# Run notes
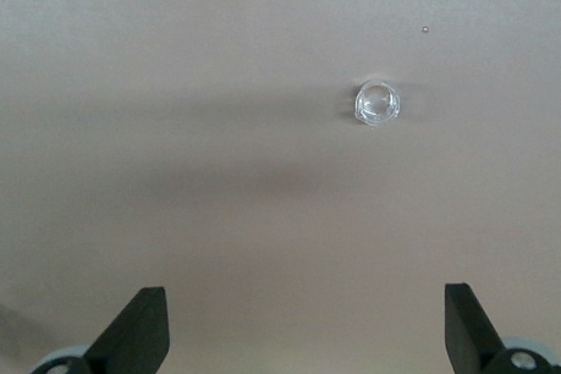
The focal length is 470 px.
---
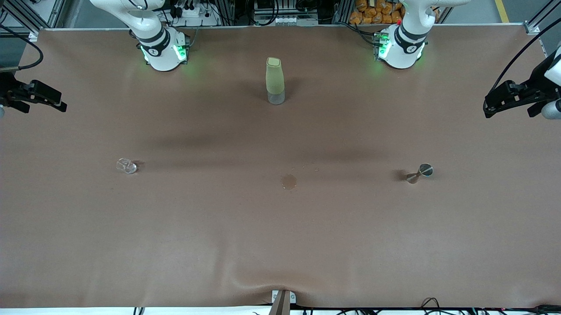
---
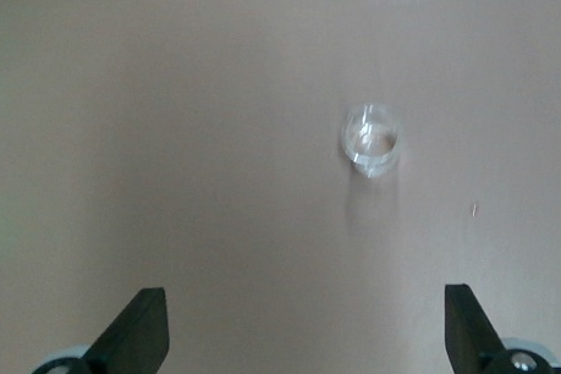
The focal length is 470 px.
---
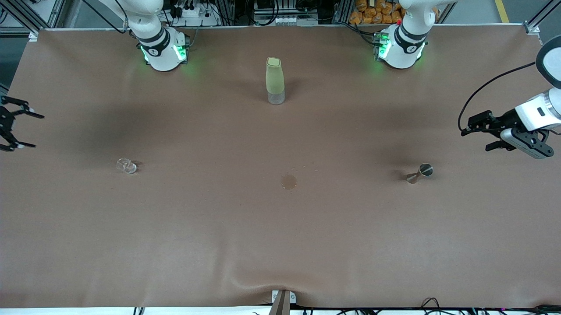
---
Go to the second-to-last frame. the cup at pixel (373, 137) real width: 5.6 cm
